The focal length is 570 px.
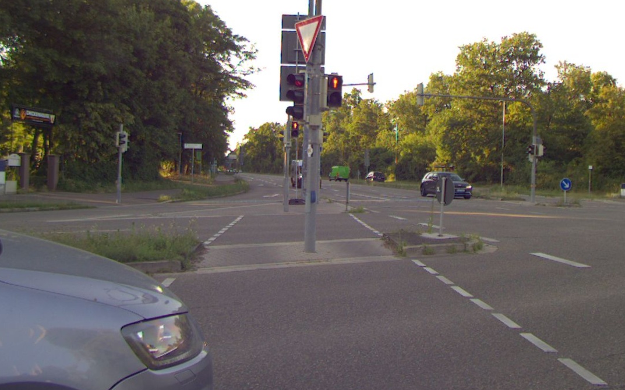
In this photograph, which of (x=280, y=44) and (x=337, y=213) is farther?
(x=280, y=44)

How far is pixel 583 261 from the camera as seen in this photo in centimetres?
947

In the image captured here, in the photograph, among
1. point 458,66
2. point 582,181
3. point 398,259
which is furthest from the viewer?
point 458,66

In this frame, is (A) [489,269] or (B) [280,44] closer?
(A) [489,269]

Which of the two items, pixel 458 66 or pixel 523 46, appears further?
pixel 458 66

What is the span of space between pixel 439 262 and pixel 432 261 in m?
0.16

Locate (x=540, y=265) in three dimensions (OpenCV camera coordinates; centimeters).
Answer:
(359, 106, 912)

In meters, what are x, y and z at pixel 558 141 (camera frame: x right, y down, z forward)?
(28.42, -5.97, 66.15)

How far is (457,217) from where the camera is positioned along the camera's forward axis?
17445 mm

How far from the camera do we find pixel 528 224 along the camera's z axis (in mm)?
15579

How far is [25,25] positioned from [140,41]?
7272 millimetres

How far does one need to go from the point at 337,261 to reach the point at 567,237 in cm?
660

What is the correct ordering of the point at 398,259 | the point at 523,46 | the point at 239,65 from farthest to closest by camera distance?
1. the point at 523,46
2. the point at 239,65
3. the point at 398,259

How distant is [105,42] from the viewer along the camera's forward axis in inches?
1279

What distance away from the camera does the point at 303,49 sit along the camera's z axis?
989 centimetres

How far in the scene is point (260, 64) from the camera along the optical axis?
210 feet

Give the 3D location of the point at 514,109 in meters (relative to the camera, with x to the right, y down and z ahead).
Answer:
(24.03, -9.76, 67.85)

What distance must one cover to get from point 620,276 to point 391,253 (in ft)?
11.3

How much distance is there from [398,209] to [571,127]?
59212 millimetres

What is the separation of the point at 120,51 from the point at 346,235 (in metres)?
25.8

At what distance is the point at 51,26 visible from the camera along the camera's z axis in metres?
31.5

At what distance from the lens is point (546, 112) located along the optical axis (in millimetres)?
73984

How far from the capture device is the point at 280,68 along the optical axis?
2795 cm
